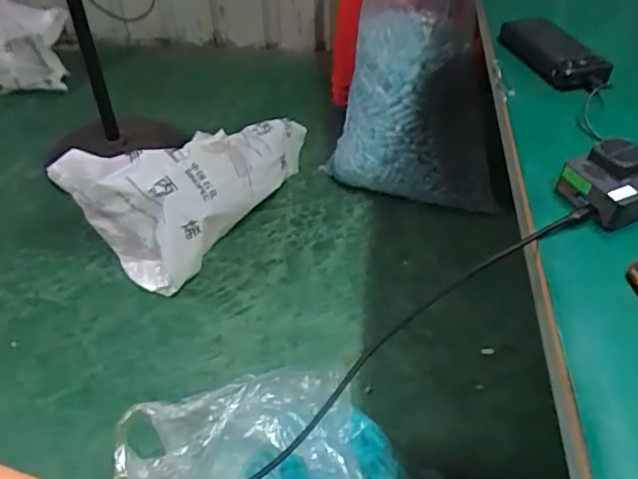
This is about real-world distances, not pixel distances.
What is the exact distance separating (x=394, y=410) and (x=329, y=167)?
76.5 centimetres

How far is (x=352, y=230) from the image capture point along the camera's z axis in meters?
1.505

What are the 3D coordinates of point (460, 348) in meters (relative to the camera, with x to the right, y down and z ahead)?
(0.319, 0.245, 1.237)

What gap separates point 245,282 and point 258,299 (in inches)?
2.46

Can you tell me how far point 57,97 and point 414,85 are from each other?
1.287 metres

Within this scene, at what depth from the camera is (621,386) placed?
14.95 inches

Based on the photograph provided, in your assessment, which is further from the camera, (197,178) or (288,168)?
(288,168)

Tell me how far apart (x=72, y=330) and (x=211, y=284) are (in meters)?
0.330

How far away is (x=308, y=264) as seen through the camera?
4.629ft

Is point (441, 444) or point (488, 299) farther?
point (488, 299)

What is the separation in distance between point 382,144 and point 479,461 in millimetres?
775

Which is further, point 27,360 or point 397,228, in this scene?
point 397,228

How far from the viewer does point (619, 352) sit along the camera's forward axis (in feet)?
1.311

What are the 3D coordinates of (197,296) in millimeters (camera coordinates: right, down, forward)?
(-292, 137, 1360)

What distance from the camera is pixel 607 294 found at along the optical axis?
43.7 centimetres

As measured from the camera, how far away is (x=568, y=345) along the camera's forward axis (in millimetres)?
397

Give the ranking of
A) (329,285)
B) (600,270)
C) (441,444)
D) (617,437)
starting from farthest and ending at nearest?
(329,285) > (441,444) > (600,270) > (617,437)

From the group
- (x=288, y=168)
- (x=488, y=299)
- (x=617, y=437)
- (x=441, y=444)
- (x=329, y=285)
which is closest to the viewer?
(x=617, y=437)

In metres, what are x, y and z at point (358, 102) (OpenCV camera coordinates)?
(0.098, -0.341, 1.381)

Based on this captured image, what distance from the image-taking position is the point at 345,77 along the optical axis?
6.121 feet

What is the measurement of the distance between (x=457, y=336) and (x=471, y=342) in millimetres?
35

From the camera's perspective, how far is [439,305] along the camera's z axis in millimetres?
1243

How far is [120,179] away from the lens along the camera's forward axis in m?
1.227
